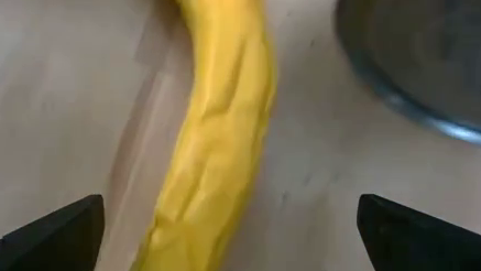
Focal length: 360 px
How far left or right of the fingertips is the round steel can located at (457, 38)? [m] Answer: Maybe 0.057m to the right.
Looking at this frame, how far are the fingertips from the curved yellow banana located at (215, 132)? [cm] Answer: The curved yellow banana located at (215, 132) is 2.7cm away.
